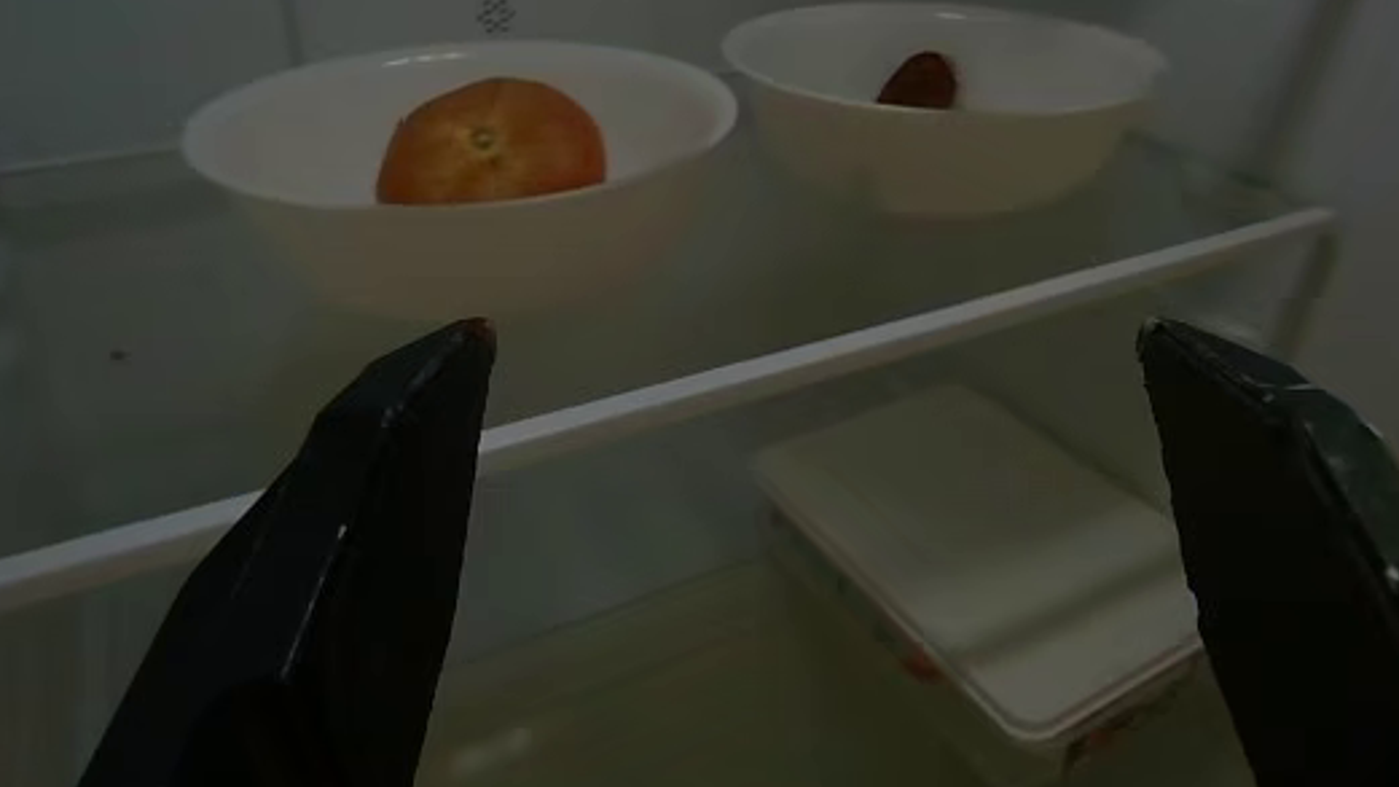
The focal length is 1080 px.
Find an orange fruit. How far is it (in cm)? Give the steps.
Pixel: (492, 138)
Edge pixels: (388, 149), (600, 130)
Apparent span = sqrt((600 - 388)**2 + (149 - 130)**2) = 213 px
True span ~ 5.5 cm
Distance from the camera = focal length * true span / apparent span = 1080 * 5.5 / 213 = 27.9 cm
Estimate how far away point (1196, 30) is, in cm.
40.1
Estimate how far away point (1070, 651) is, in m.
0.432
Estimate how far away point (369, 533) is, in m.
0.075
